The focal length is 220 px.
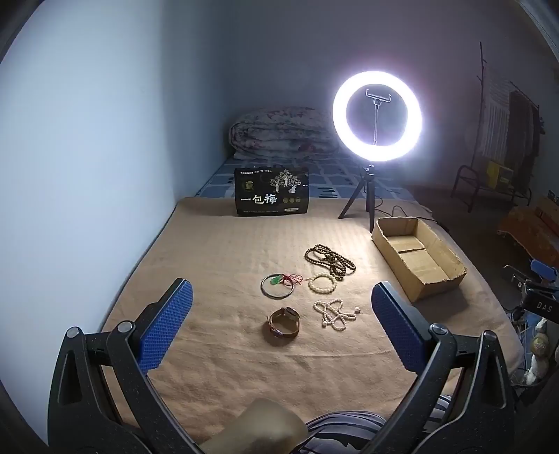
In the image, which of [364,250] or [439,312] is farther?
[364,250]

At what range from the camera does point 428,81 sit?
1.316m

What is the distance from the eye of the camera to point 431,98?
1.400 metres

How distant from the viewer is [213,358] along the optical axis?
0.293 meters

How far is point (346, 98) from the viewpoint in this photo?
0.488 metres

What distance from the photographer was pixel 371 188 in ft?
1.990

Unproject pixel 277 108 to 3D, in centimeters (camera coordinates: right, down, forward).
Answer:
(-1.4, -71.0, 123.8)

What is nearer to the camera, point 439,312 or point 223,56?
point 439,312

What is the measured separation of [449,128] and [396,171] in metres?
0.803

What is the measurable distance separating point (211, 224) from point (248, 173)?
19.4cm

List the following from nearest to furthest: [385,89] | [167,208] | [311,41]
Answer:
[385,89] → [167,208] → [311,41]

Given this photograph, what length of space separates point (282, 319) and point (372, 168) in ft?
1.594

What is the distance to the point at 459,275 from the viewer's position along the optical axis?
0.341m

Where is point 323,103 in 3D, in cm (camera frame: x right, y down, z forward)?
(34.8, -93.9, 152.6)

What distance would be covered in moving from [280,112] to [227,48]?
1.990 ft

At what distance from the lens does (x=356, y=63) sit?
1.329 meters

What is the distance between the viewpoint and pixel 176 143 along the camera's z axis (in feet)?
2.255

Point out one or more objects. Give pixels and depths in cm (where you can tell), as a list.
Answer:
- brown-strapped watch (284,321): 36.5 cm
- dark bangle (278,285)
- tan blanket (217,251): 53.5 cm
- lit ring light (377,117)
- cream bead bracelet (322,283)
- small tripod (371,198): 61.3 cm
